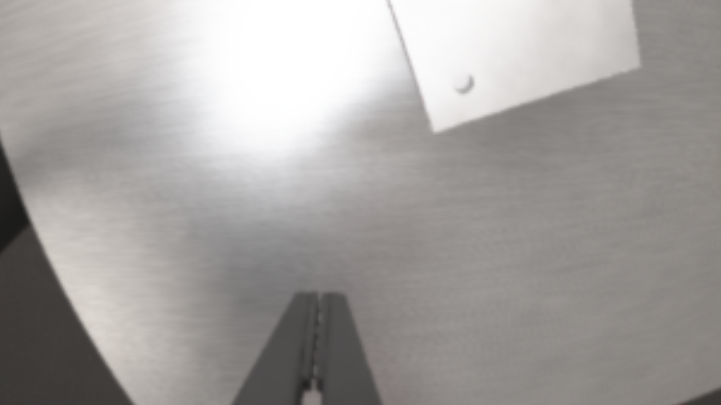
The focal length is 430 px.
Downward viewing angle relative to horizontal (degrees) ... 61
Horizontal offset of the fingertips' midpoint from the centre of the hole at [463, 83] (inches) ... 2.8
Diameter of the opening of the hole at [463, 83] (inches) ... 0.4
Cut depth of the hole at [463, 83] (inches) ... 0.3
